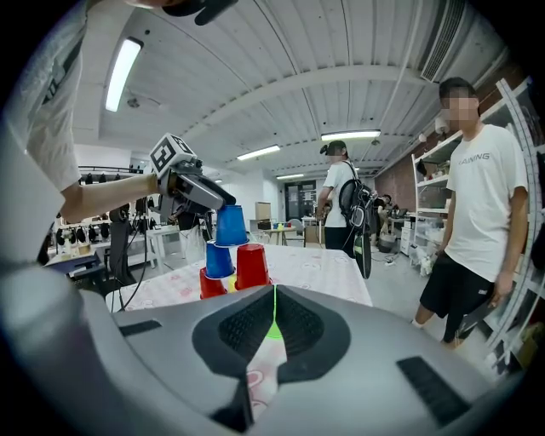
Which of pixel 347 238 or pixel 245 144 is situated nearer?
pixel 347 238

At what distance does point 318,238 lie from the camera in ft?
11.633

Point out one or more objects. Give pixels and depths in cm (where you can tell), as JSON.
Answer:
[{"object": "taller red cup", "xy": [252, 265], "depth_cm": 21.5}, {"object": "bystander", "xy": [481, 213]}]

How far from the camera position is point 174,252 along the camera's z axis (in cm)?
303.5

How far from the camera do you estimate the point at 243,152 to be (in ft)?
12.222

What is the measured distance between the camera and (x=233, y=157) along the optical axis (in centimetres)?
401.6

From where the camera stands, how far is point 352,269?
44.3 cm

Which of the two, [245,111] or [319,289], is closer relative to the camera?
[319,289]

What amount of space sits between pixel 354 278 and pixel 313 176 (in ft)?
16.887

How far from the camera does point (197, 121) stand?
196.6 centimetres

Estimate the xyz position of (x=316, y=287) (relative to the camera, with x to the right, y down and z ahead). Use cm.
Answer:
(11.9, 19.3, 34.1)

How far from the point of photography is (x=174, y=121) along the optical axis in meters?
1.764

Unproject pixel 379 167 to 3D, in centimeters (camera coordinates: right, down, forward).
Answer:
(426.6, -221.9, 420.7)

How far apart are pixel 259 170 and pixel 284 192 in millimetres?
1403

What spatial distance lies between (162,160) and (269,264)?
482mm

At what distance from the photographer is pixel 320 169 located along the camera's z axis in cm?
482.4

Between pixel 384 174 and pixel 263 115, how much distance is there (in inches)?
193.23
